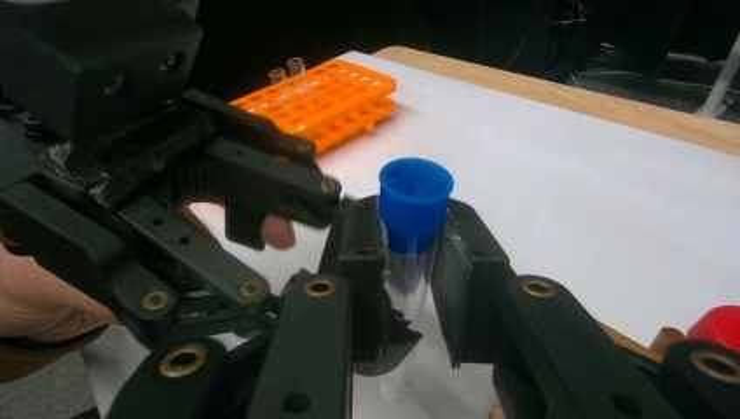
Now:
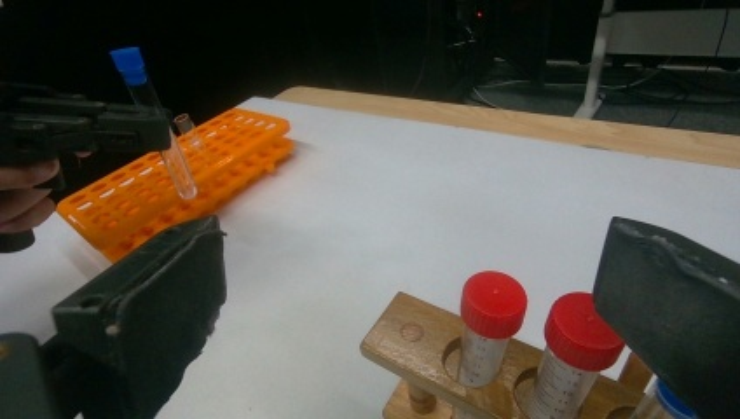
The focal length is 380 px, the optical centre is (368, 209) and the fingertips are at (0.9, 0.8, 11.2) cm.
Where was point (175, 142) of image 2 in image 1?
[284, 83]
